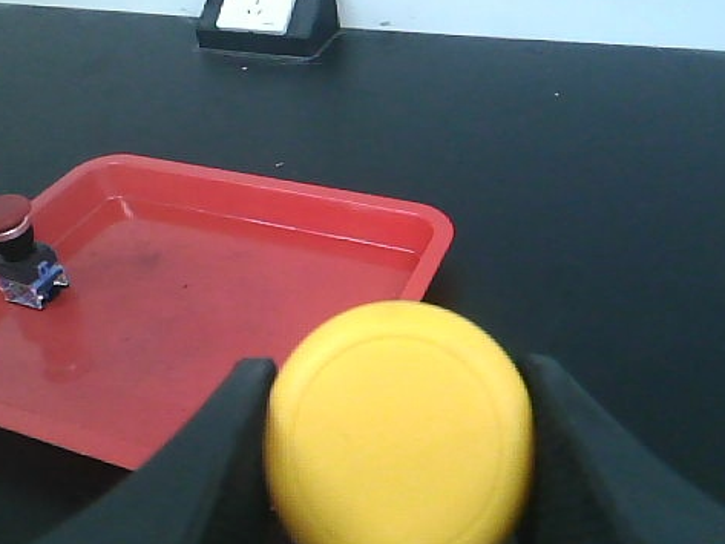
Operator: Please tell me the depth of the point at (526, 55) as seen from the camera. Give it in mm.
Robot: I'd estimate 814 mm.
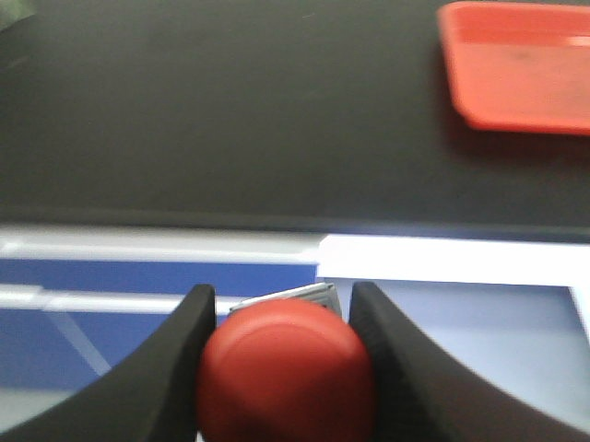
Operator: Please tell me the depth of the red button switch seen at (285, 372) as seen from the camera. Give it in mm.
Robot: I'd estimate 93 mm.
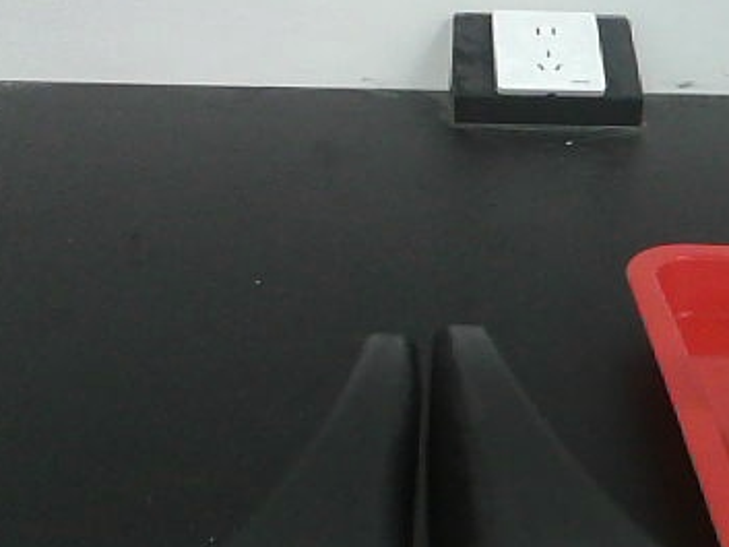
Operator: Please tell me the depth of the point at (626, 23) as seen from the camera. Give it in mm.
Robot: I'd estimate 813 mm.
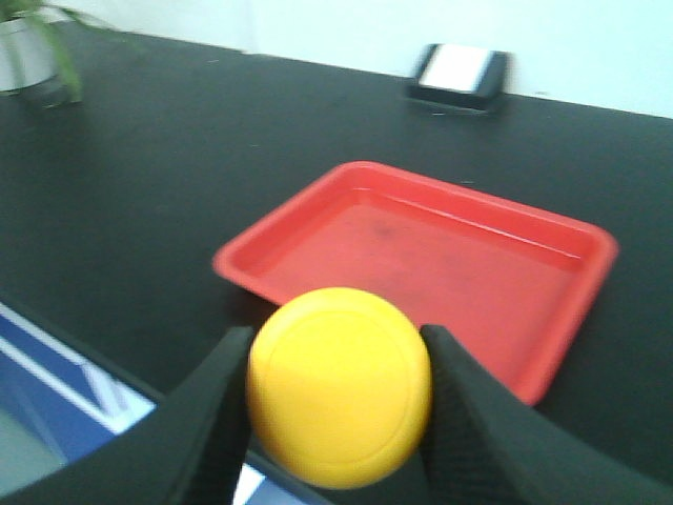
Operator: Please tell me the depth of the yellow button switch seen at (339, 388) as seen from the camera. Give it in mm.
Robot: I'd estimate 102 mm.
